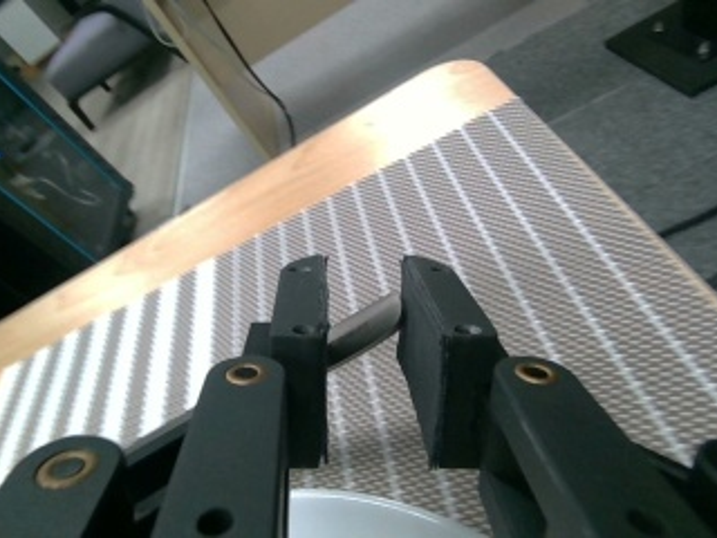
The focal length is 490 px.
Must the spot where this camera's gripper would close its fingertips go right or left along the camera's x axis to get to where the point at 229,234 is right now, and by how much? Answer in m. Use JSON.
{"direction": "left", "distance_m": 0.066}

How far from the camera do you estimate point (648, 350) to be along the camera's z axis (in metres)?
0.124

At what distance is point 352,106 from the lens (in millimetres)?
1594

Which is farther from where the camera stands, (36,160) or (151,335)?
(36,160)

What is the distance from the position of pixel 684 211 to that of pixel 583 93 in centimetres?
42.5

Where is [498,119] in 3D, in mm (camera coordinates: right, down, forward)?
(57, -61, 203)

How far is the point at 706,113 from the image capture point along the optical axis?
3.241 feet

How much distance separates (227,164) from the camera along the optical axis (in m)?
1.748

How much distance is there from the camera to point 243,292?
210mm

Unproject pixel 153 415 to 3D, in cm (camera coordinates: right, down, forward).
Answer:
(-8.2, 5.9, 18.9)

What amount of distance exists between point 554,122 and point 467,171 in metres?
1.092

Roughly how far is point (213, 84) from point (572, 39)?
0.966m

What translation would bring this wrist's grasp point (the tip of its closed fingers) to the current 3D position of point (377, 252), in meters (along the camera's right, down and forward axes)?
(0.006, -0.013, 0.075)

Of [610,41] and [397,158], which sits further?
[610,41]

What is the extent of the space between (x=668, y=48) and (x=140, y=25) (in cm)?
257.7

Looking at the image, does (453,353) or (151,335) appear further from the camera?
(151,335)

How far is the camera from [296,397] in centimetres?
7.7

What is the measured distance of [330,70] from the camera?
183.9 cm

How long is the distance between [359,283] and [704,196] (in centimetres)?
93.5

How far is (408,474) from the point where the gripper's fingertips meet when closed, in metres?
0.053

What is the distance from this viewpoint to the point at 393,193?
204mm

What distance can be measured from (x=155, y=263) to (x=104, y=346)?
5.1cm

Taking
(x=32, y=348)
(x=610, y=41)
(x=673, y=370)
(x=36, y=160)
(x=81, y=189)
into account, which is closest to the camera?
(x=673, y=370)

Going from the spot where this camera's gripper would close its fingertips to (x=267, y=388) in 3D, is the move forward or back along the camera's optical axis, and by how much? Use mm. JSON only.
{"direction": "back", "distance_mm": 46}

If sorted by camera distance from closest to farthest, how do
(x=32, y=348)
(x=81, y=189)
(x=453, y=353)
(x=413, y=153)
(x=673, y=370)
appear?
(x=453, y=353)
(x=673, y=370)
(x=413, y=153)
(x=32, y=348)
(x=81, y=189)

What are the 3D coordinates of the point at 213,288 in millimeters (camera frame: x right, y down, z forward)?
(-67, 9, 222)

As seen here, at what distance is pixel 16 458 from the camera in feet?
0.692
